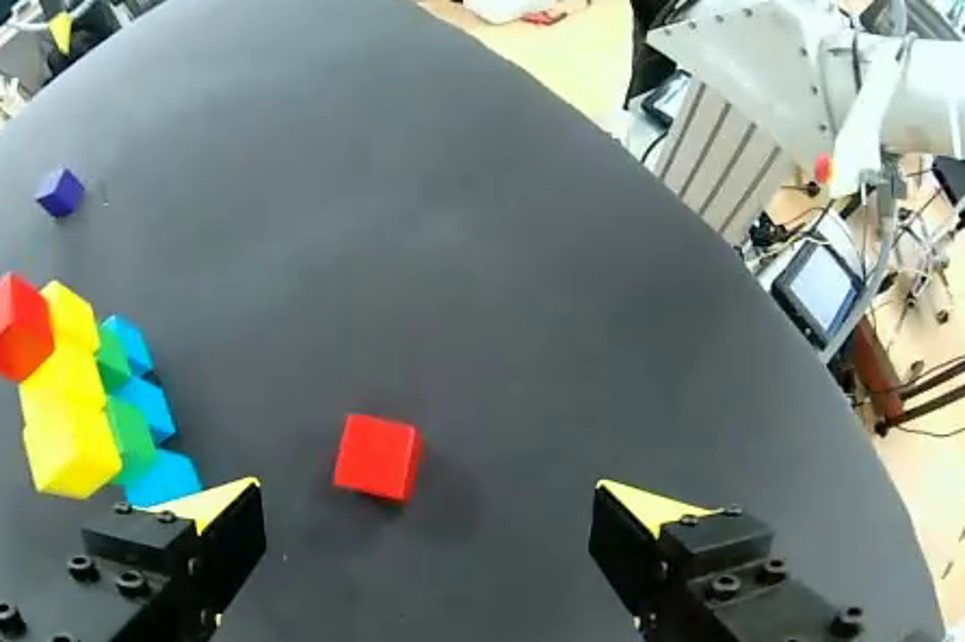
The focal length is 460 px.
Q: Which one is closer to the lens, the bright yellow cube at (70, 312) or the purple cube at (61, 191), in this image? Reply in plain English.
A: Between the bright yellow cube at (70, 312) and the purple cube at (61, 191), the lens is nearest to the bright yellow cube.
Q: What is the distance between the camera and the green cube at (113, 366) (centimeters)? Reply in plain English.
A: The distance from the camera to the green cube at (113, 366) is 19.0 cm.
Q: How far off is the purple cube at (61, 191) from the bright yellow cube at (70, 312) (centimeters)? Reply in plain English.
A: As the crow flies, the bright yellow cube at (70, 312) to the purple cube at (61, 191) is 22.3 cm.
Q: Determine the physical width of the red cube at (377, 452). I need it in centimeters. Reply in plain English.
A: Edge to edge, the red cube at (377, 452) spans 3.3 cm.
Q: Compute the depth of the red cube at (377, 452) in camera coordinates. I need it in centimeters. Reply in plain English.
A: Judging by eye, the red cube at (377, 452) is 18.4 cm from the camera.
